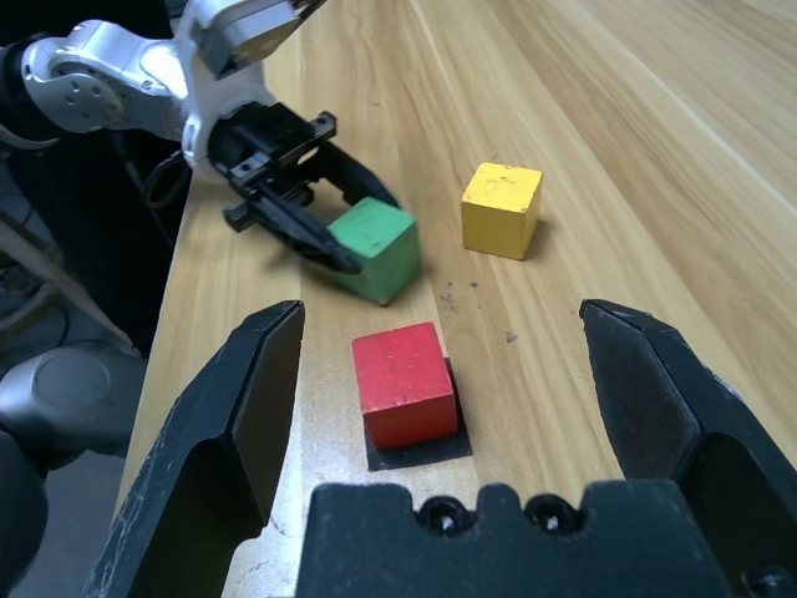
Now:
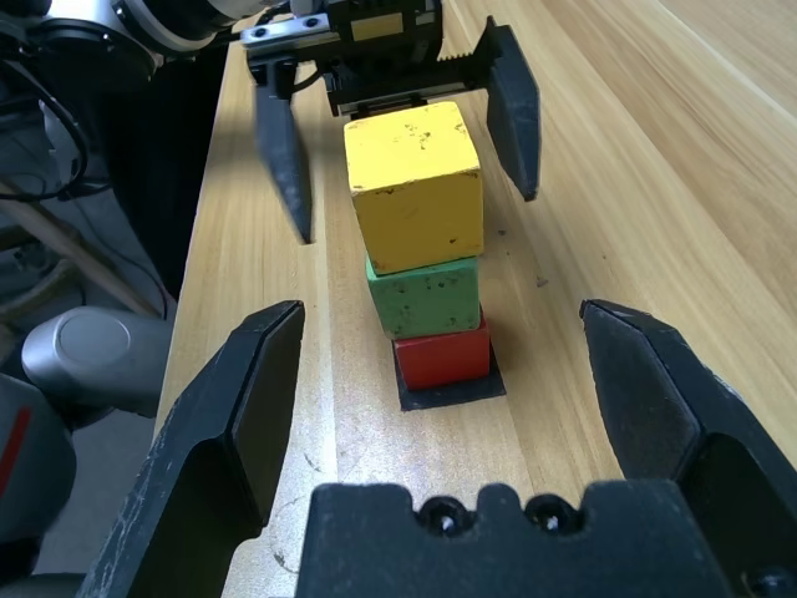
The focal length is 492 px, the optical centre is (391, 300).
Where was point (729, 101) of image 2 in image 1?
[695, 155]
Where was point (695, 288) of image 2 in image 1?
hidden
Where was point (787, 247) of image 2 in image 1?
[749, 304]
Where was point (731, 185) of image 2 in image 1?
[696, 239]
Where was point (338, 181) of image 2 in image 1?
hidden
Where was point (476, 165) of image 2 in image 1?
moved
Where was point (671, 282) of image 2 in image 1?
hidden
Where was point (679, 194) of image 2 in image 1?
[646, 249]
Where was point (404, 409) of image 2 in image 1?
[371, 469]
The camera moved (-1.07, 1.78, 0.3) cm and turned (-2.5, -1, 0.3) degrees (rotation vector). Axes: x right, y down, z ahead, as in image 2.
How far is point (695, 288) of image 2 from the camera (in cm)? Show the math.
Match in image 1: hidden, so can't triangulate
Depth: about 24.3 cm
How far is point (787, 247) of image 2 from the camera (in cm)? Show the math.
Match in image 1: (749, 304)
Lens distortion: small
Without the rotation = (749, 304) rotated by (2.5, 1, -0.3) degrees = (763, 281)
Disparity in y = 281 - 247 = 34 px
Pixels from centre = 281 - 300 = -19 px
Depth = (focal length * move down - pixels from centre * move ahead) / disparity = (492 * 1.78 - (-19) * 0.3) / 34 = (875.76 - (-5.7)) / 34 = 881.46 / 34 = 25.9 cm
